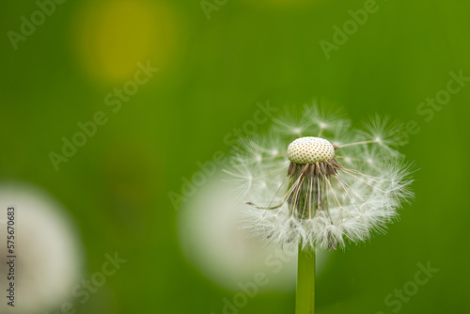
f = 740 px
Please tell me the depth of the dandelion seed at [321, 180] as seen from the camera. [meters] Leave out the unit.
0.168

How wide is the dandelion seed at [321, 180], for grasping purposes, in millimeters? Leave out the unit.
43

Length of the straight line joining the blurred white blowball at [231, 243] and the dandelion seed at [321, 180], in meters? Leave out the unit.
0.053

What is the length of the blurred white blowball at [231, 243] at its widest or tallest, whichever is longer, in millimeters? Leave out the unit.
41

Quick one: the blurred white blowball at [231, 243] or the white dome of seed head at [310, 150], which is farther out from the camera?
blurred white blowball

